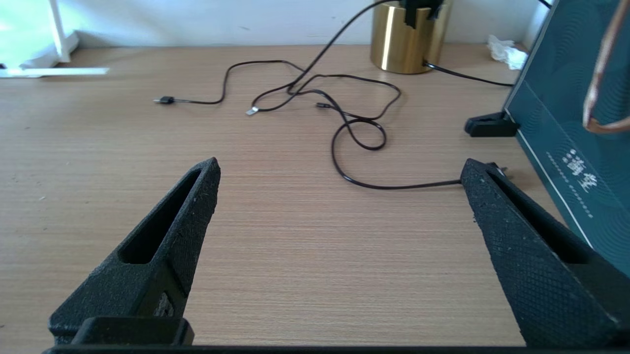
The point at column 448, row 169 has a depth from the camera of 37.4 cm.
The z-distance from the camera to the point at column 223, row 123 is 44.6 cm.
Relative to the camera, the point at column 376, row 79 sits at a depth of 51.0 cm.
The z-distance from the camera to the point at column 393, row 248 is 30.6 cm.
The depth at the point at column 82, row 94 is 50.8 cm.
In camera coordinates, the point at column 595, row 149 has a depth of 28.8 cm.
From the point at column 376, row 79 to the point at column 595, row 149 it is 30.3 cm.
